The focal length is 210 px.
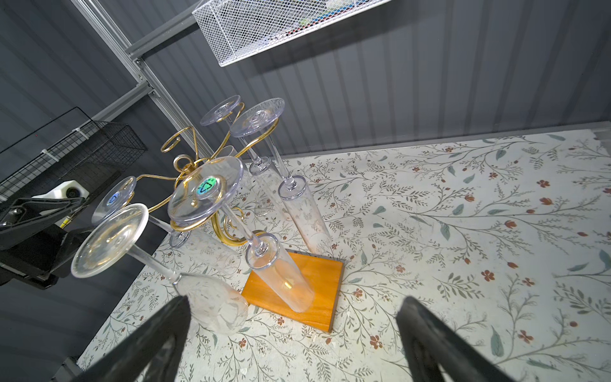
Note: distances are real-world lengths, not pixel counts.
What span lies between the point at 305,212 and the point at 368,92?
1.329 ft

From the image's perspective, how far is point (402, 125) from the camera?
601 millimetres

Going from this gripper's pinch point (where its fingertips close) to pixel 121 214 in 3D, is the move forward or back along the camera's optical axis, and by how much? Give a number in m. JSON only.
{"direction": "forward", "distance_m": 0.119}

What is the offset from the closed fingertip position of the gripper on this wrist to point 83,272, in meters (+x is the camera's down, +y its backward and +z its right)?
(0.014, -0.077, -0.169)

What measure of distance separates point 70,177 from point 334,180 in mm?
723

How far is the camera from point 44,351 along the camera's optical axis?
21.88 inches

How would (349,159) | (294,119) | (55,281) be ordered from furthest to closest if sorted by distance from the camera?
(294,119), (349,159), (55,281)

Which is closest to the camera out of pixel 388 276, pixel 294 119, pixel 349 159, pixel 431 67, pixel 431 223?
pixel 388 276

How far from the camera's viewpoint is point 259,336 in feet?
1.40

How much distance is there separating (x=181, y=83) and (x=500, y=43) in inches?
34.35

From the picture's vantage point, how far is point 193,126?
904 millimetres

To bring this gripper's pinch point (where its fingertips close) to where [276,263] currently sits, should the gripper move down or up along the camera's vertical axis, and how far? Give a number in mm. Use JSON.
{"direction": "down", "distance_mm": 33}

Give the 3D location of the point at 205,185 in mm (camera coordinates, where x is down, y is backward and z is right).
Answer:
(-1, -189, -78)

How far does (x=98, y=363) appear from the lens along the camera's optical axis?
6.0 cm

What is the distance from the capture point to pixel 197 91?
0.76 metres

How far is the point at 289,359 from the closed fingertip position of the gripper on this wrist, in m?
0.37

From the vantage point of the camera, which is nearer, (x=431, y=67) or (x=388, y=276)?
(x=388, y=276)

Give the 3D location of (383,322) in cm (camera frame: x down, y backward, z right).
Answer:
(21.6, -36.1, 15.1)

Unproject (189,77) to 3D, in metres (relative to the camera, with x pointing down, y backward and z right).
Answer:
(-0.345, -0.722, -0.352)

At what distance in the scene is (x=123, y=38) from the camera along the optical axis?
0.69 metres

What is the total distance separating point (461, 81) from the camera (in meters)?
0.48

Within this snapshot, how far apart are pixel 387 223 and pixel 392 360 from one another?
23.2 cm

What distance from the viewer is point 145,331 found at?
7.1 cm

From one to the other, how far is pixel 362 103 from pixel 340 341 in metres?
0.53

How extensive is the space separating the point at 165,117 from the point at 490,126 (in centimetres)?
104.2

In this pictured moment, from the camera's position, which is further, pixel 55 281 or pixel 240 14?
pixel 240 14

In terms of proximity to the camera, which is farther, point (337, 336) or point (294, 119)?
point (294, 119)
